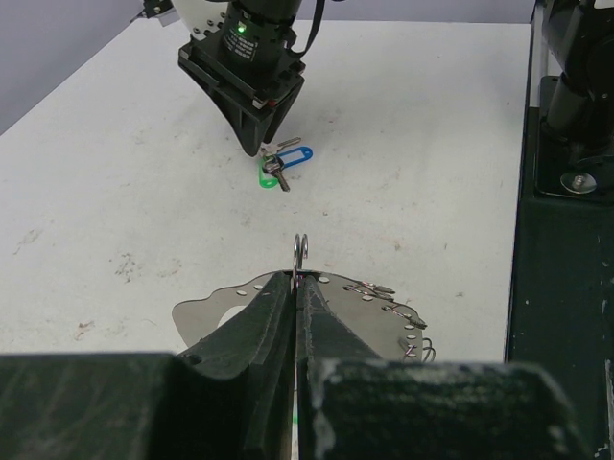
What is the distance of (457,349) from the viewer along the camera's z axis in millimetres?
316

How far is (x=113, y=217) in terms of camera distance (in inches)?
18.29

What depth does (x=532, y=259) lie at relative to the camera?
354 mm

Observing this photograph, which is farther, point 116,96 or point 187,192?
point 116,96

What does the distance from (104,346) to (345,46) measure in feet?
1.708

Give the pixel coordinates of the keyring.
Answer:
[274, 167]

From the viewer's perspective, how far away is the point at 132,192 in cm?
48.7

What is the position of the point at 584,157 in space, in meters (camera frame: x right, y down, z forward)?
(0.275, -0.072, 0.407)

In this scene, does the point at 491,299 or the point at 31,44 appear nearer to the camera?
the point at 491,299

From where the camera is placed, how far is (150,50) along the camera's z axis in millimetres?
717

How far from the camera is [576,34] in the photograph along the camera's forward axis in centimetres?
32.9

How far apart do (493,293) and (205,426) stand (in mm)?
338

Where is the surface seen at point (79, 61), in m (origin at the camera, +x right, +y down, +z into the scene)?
(-0.404, -0.298, 0.735)

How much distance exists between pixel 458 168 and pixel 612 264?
6.46 inches

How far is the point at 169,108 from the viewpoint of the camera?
58.8cm

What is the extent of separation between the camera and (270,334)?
90 millimetres

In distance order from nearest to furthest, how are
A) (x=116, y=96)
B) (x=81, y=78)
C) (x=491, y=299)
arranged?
(x=491, y=299) → (x=116, y=96) → (x=81, y=78)

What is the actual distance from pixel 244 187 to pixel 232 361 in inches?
15.76
